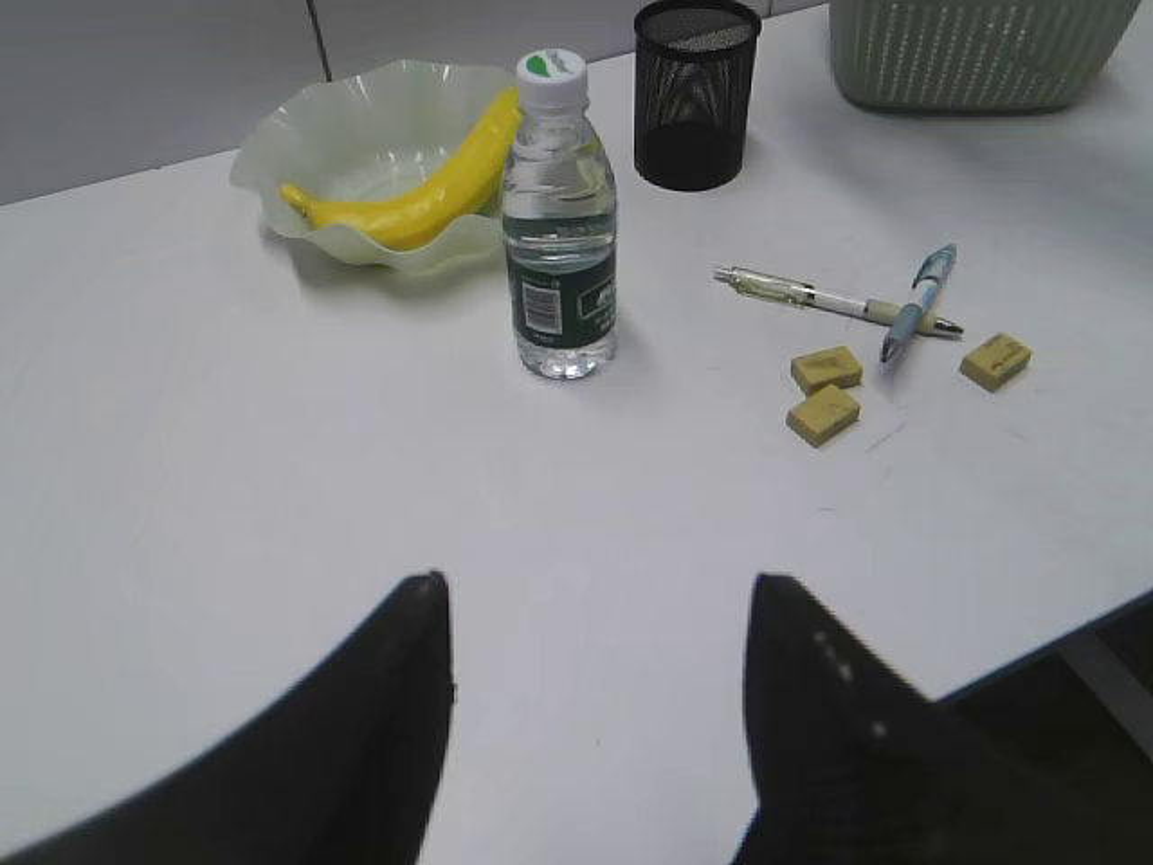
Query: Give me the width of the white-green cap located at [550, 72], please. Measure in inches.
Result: 1.2 inches.
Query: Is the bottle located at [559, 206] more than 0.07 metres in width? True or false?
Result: False.
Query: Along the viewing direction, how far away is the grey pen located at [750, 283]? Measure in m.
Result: 0.536 metres.
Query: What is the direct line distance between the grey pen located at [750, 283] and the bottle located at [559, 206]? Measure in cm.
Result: 16.6 centimetres.
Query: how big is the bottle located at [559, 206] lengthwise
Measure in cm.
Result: 17.0 centimetres.
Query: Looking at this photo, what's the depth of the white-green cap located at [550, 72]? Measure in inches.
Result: 15.1 inches.
